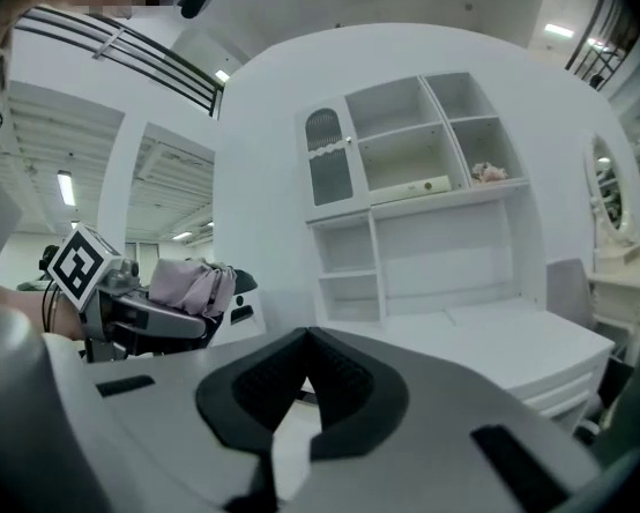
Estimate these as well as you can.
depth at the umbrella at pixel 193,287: 0.15 metres
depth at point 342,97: 0.68 metres
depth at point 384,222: 0.88 metres
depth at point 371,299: 0.91 metres
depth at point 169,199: 2.58 metres
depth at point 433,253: 0.79 metres
